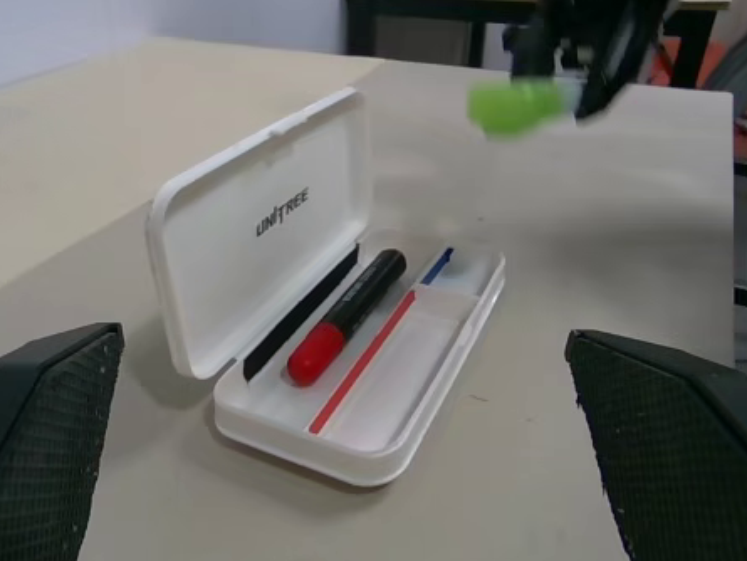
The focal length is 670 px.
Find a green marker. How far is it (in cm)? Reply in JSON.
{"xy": [516, 108], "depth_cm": 36.9}
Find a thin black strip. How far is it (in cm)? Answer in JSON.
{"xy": [271, 346], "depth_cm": 32.4}
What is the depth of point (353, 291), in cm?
35.9
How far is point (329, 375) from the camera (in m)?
0.317
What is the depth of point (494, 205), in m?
0.481
